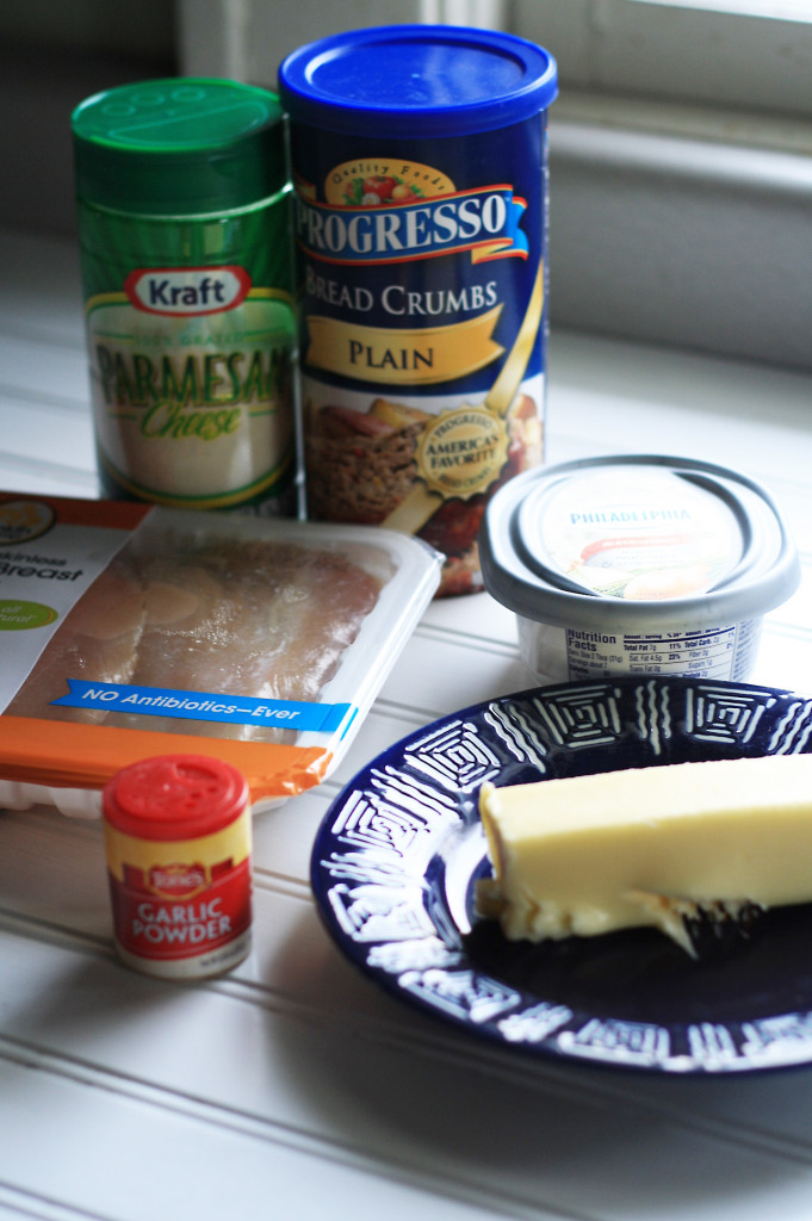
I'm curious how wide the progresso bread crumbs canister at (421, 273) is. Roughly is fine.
~81 millimetres
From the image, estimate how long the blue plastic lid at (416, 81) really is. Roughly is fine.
~93 millimetres
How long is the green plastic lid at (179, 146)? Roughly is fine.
~71 millimetres
